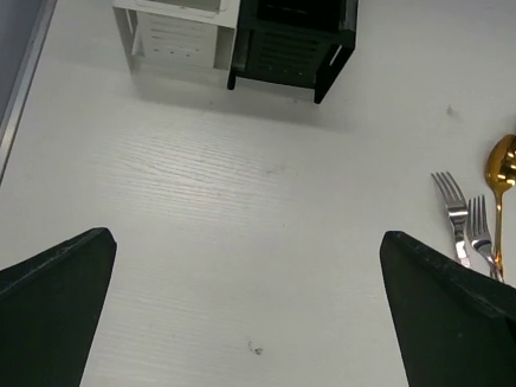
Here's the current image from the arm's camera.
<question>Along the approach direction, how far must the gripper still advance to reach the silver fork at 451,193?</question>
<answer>249 millimeters</answer>
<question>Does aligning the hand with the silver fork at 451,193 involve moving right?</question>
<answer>yes</answer>
